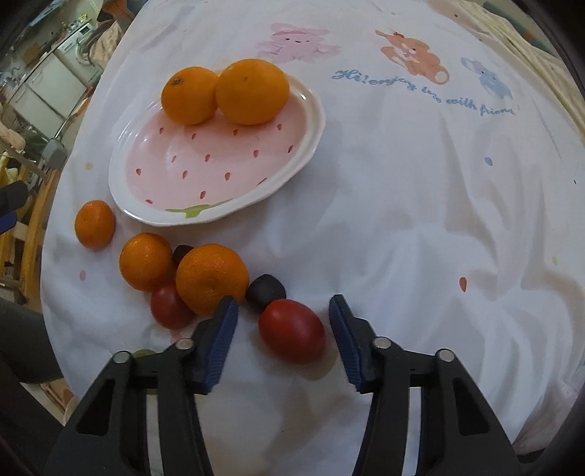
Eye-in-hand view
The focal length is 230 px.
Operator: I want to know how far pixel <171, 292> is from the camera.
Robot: The camera is 12.8 cm from pixel <171, 292>.
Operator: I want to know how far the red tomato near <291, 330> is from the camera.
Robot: The camera is 10.4 cm from the red tomato near <291, 330>.
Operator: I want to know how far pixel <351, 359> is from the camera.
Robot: The camera is 7.4 cm from pixel <351, 359>.
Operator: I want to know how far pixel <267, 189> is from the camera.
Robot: The camera is 13.5 cm from pixel <267, 189>.
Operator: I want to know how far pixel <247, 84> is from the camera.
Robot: The camera is 14.3 cm from pixel <247, 84>.
